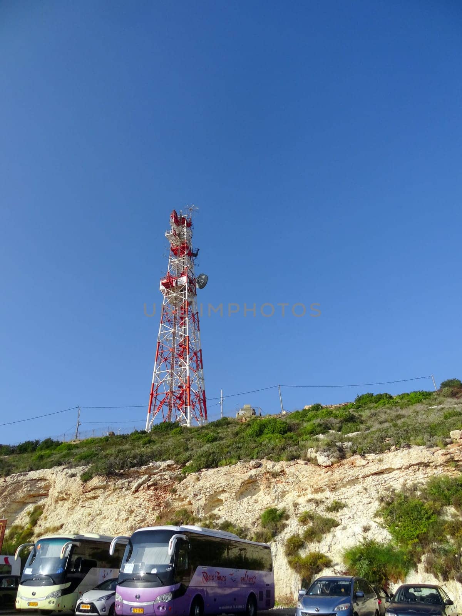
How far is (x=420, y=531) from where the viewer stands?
1753 centimetres

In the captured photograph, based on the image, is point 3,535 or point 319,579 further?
point 3,535

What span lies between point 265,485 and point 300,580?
590cm

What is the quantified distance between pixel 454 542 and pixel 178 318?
3898cm

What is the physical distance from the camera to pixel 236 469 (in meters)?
25.3

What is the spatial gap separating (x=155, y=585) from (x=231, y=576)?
3950 mm

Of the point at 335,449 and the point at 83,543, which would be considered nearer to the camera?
the point at 83,543

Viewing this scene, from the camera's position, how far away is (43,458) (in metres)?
35.3

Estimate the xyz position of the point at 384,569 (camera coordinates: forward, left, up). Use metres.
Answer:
(16.98, -6.54, -11.15)

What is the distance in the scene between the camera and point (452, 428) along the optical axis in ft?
77.3

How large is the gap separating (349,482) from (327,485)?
1198 mm

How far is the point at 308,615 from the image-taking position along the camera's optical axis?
11.3 meters

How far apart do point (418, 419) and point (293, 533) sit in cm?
1268

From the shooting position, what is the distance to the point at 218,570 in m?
13.5

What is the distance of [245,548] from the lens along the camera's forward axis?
1566 cm

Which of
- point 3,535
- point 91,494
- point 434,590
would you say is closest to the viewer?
point 434,590

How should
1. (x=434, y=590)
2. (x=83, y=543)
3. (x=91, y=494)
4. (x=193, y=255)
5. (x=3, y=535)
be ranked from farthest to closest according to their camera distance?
1. (x=193, y=255)
2. (x=91, y=494)
3. (x=3, y=535)
4. (x=83, y=543)
5. (x=434, y=590)

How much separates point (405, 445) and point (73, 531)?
68.6ft

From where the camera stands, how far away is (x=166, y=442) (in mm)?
33781

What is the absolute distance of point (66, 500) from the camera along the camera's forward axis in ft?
91.1

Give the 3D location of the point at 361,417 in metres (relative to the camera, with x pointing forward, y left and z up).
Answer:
(31.23, -10.25, -8.62)

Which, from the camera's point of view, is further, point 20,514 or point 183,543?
point 20,514

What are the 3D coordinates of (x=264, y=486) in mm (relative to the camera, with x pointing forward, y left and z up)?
(23859, -1994, -10687)
